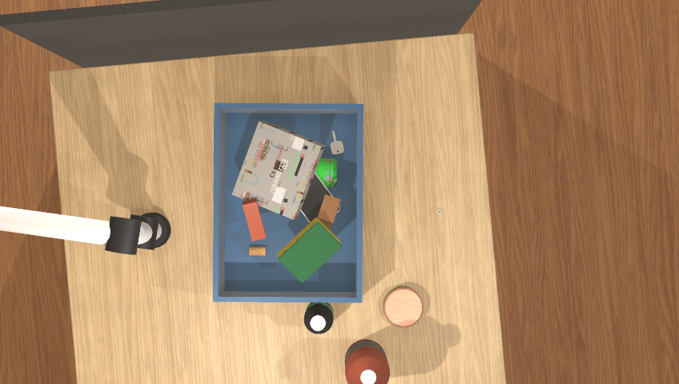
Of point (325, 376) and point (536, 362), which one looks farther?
point (536, 362)

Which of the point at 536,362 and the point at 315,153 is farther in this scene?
the point at 536,362

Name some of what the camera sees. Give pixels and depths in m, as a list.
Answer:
- box [278, 169]: 3.044 m
- bottle [319, 318]: 2.954 m

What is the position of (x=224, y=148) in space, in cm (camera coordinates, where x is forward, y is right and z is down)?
(315.9, -24.2, -9.2)

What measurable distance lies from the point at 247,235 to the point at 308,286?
0.169 metres

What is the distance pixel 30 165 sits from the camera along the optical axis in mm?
3934

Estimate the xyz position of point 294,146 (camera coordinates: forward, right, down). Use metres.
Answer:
(3.034, -0.091, -0.091)

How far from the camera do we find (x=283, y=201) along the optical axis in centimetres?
304.8

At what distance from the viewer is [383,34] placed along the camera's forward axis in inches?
140.66

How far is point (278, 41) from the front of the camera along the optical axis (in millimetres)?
3501

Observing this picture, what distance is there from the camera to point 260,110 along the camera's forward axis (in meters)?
3.067

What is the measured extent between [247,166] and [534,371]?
123.8 centimetres

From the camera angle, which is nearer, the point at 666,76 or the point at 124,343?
the point at 124,343

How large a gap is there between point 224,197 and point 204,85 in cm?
24.3

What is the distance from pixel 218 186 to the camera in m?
3.018

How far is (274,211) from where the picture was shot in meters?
3.054

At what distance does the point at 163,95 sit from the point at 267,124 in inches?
10.92

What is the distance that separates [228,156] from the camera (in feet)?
10.442
